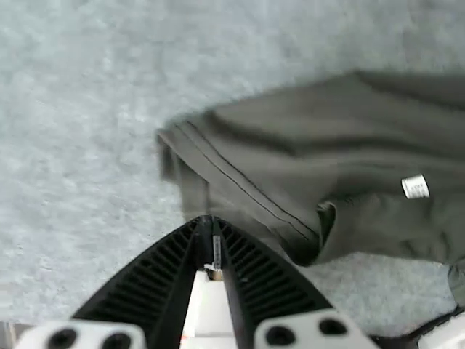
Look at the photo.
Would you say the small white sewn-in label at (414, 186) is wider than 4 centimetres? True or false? False
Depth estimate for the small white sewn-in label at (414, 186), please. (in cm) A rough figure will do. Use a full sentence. The camera sees the small white sewn-in label at (414, 186) at a depth of 21 centimetres.
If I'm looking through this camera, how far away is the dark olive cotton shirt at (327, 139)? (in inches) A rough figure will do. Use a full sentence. The camera is separated from the dark olive cotton shirt at (327, 139) by 8 inches.
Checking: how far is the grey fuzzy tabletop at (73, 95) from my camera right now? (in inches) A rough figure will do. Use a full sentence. The grey fuzzy tabletop at (73, 95) lies at roughly 8 inches from the camera.
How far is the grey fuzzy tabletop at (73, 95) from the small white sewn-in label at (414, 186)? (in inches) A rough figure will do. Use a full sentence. The distance from the grey fuzzy tabletop at (73, 95) to the small white sewn-in label at (414, 186) is 9 inches.
